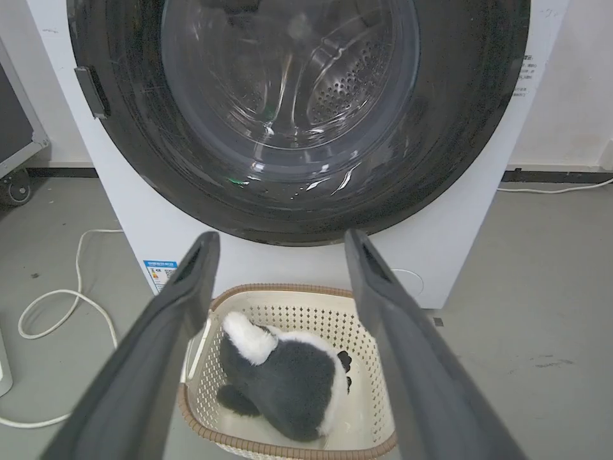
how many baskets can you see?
there's just one basket.
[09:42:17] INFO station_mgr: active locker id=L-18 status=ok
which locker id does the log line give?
it's L-18
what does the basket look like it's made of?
it looks like it's made of plastic.
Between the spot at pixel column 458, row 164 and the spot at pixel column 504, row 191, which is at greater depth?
the spot at pixel column 504, row 191
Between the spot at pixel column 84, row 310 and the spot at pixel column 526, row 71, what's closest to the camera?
the spot at pixel column 526, row 71
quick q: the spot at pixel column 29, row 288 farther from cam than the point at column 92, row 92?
yep
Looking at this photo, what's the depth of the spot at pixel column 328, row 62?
about 15.6 inches
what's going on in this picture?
a two-fingered gripper is held over a cream basket with a grey and white fluffy item in it, in front of a white front-loading washing machine.
